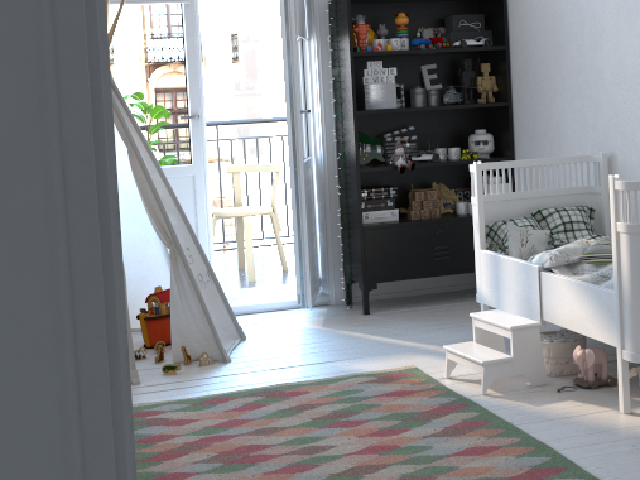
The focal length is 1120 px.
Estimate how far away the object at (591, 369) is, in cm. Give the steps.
Opposite edges: (573, 380), (615, 380)
Actual span: about 16.1 cm
Span in the image = 615 - 573 = 42 px
Distance = focal length * actual span / span in the image = 1120 * 16.1 / 42 = 429.3 cm
